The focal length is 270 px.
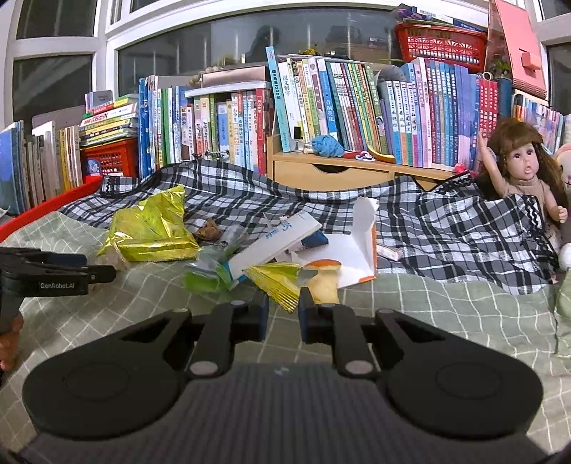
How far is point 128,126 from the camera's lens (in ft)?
1.808

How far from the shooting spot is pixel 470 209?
386mm

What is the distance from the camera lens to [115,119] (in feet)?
1.841

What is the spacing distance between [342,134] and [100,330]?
54.3 cm

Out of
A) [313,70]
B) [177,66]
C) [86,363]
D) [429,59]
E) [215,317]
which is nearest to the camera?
[86,363]

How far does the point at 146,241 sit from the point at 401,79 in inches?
20.46

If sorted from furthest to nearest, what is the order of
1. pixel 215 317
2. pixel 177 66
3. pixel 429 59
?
pixel 177 66
pixel 429 59
pixel 215 317

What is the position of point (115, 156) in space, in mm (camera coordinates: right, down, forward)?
(-443, -191, 588)

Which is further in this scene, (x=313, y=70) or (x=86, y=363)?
(x=313, y=70)

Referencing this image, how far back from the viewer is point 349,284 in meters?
0.271

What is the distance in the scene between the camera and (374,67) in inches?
18.73

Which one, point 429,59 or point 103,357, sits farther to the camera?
point 429,59

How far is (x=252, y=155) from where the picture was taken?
1.847 ft

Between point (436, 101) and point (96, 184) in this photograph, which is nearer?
point (436, 101)

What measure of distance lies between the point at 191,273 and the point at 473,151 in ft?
1.852

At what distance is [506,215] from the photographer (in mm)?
327

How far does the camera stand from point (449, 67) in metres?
0.383

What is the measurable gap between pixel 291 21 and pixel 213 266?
0.762m

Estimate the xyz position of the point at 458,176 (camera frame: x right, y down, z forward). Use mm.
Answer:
(327, -96, 411)

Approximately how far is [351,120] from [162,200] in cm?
40.5

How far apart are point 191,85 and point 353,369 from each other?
698 mm

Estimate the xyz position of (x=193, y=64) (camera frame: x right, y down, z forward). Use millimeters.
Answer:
(-308, -568, 759)

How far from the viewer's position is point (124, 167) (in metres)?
0.593
